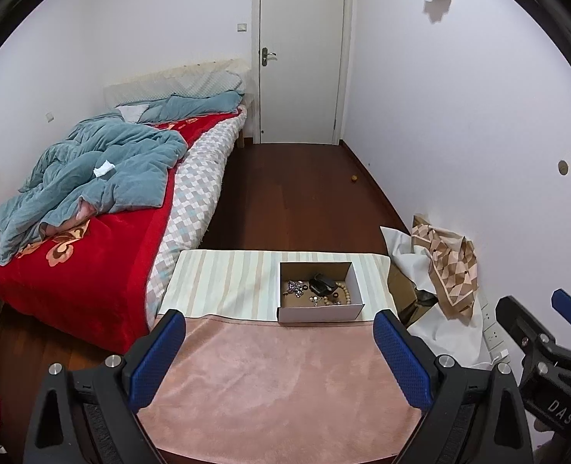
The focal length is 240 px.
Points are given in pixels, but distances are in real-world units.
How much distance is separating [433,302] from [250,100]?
2.153 meters

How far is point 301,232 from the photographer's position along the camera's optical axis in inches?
54.35

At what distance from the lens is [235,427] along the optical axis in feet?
1.033

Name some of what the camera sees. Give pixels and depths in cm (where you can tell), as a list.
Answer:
- white cardboard box [320, 313]: 46.7 cm
- striped cloth [222, 286]: 55.9 cm
- carton [403, 293]: 89.4 cm
- pink cloth [276, 385]: 38.7 cm
- red blanket [71, 267]
- bead bracelet [343, 292]

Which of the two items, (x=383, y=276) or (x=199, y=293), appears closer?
(x=199, y=293)

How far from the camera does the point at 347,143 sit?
7.565 feet

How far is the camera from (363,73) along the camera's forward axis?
1633 millimetres

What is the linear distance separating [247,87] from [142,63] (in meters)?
1.155

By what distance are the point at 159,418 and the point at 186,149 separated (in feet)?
3.472

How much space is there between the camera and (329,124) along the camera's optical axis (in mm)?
2330

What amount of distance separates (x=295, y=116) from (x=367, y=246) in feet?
5.306

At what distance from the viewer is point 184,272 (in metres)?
0.580

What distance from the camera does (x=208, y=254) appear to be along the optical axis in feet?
2.076

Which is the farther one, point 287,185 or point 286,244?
point 287,185

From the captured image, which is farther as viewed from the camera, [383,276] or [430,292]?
[430,292]

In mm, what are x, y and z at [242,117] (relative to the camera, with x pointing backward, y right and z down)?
(-1726, -338, -926)

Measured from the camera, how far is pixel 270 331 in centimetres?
47.7

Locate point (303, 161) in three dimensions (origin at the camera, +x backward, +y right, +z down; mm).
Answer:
(-2102, 163, -641)
